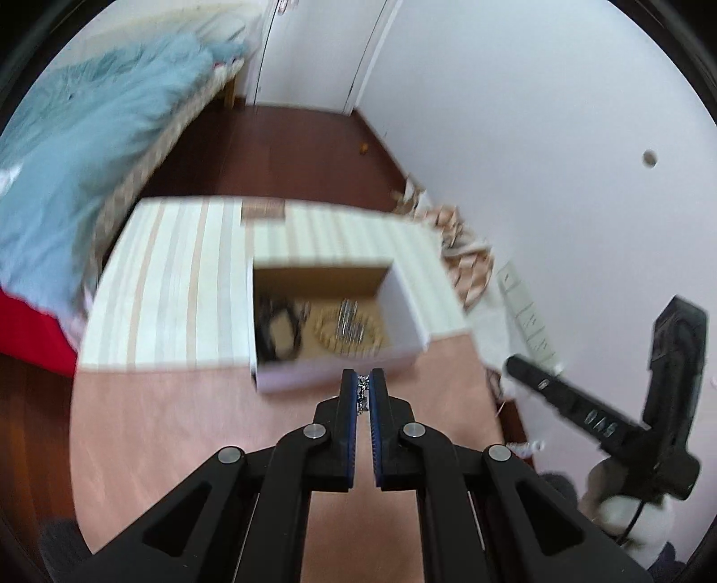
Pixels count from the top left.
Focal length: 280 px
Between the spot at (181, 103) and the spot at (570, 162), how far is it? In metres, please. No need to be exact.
1.17 metres.
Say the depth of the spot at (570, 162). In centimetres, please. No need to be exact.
54 centimetres.
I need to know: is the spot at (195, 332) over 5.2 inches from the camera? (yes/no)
Yes.
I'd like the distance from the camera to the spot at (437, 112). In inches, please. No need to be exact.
42 inches.
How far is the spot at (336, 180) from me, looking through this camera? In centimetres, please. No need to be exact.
131 centimetres.
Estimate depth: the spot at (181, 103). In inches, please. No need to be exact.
21 inches.
